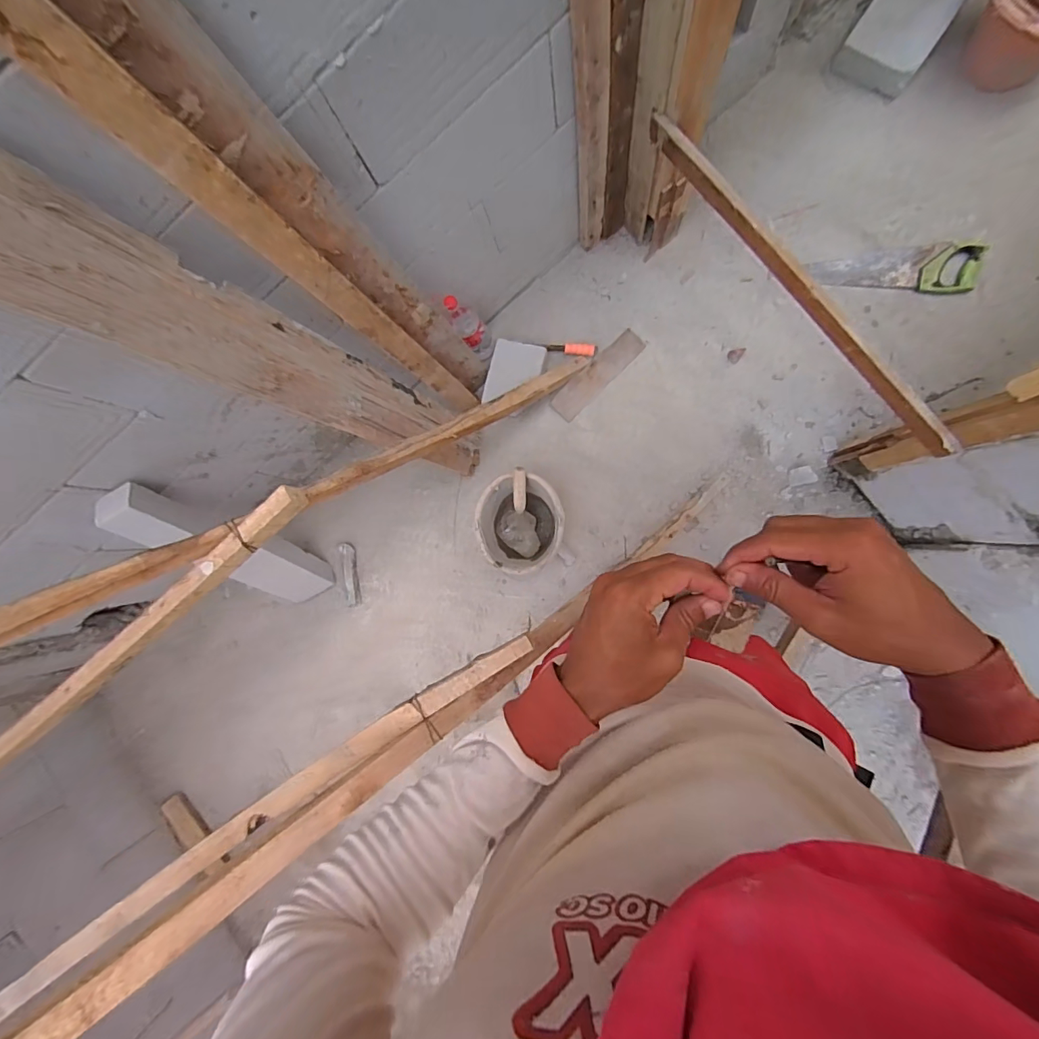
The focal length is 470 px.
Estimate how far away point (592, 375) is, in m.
1.36
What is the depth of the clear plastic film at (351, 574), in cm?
144.3
